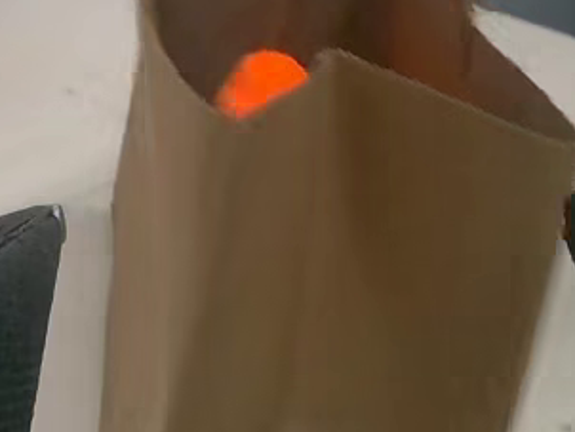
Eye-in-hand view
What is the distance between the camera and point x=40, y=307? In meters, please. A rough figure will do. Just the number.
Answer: 0.09
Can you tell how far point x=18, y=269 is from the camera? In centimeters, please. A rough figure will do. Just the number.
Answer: 8
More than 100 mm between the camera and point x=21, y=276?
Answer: No.
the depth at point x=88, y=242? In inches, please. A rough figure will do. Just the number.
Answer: 13
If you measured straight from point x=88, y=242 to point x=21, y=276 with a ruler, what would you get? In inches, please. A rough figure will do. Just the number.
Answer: 10
